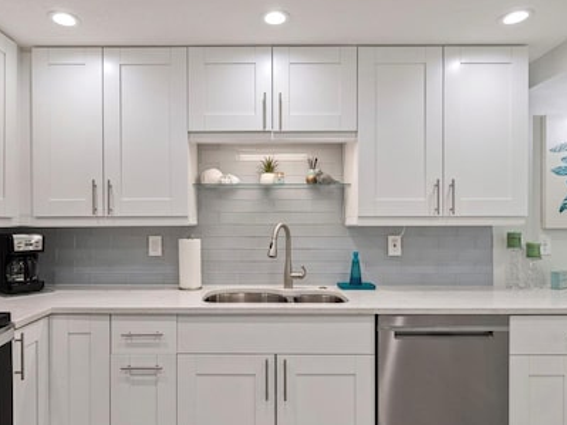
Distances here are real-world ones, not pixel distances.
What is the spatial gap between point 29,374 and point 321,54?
2137mm

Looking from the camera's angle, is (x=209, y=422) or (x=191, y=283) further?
(x=191, y=283)

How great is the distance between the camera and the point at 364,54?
2.49 metres

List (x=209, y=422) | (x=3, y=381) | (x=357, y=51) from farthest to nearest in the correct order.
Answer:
(x=357, y=51)
(x=209, y=422)
(x=3, y=381)

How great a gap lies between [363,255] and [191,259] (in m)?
1.06

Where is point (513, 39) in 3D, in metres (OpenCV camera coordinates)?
(1.20, -0.91, 2.46)

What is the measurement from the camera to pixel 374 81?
2.49m

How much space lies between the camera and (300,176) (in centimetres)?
282

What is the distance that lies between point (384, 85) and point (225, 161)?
3.36 feet

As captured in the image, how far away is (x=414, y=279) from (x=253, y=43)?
66.6 inches

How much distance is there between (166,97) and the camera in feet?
7.98

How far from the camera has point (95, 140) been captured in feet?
7.90

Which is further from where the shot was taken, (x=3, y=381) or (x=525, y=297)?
(x=525, y=297)

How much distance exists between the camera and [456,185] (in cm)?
251

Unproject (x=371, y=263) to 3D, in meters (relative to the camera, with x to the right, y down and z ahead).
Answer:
(0.54, 0.32, 2.81)

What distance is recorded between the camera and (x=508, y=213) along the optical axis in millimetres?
2529

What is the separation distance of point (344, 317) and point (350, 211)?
74 centimetres

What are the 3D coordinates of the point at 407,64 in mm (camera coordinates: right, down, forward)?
(667, -803, 2504)

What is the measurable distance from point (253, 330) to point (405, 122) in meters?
1.38

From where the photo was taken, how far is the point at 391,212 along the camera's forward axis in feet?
8.24

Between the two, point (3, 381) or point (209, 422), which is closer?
point (3, 381)

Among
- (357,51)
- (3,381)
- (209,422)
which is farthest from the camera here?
(357,51)

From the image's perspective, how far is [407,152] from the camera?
2.51 m
